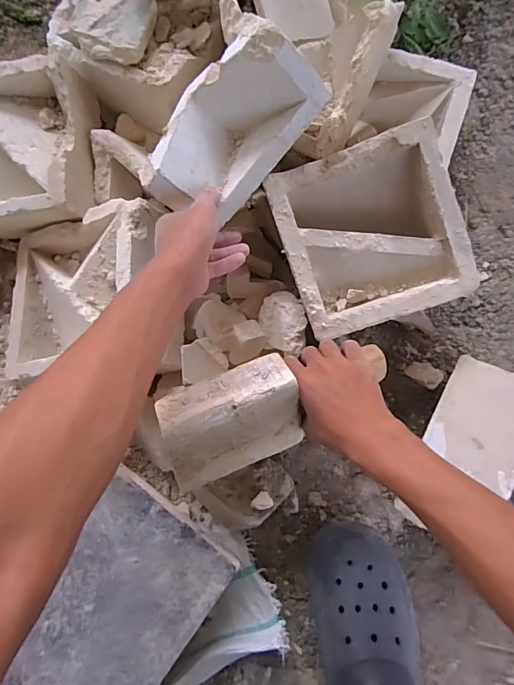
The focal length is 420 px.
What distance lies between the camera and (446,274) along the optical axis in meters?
0.49

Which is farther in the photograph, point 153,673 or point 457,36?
point 457,36

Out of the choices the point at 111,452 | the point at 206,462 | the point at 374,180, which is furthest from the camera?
the point at 374,180

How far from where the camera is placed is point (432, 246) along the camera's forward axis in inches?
18.48

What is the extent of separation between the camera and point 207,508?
1.835 ft

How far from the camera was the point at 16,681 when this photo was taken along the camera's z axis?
0.49 metres

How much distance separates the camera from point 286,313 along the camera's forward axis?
50.6 centimetres

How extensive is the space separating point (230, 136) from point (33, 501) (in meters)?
0.41

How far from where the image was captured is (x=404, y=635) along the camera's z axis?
502 mm

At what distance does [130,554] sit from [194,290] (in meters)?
0.32

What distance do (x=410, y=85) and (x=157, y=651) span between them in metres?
0.74

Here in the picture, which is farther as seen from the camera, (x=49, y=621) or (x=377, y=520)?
(x=377, y=520)

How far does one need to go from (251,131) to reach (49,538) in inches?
16.71

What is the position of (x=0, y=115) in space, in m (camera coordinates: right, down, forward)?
(-0.331, -0.294, 0.523)

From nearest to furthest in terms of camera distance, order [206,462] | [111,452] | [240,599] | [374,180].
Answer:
1. [111,452]
2. [206,462]
3. [374,180]
4. [240,599]

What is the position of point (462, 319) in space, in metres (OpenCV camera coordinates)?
(0.290, -0.034, 0.595)

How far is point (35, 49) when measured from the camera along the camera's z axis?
63.3 centimetres

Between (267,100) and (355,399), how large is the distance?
31.9cm

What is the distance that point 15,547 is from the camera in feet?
0.71

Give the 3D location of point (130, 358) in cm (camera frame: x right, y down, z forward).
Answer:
(-8.9, 1.0, 30.1)

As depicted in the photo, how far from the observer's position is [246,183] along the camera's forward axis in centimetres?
45.3

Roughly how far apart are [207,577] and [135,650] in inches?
4.08

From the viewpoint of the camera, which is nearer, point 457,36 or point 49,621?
point 49,621
